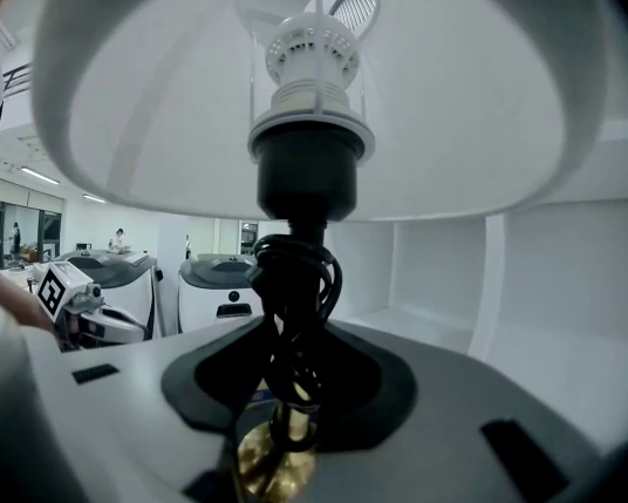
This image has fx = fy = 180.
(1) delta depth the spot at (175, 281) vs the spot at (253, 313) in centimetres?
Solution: 33.4 cm
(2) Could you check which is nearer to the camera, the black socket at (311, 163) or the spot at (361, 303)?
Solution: the black socket at (311, 163)
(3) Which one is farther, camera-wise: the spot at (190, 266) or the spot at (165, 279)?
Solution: the spot at (165, 279)
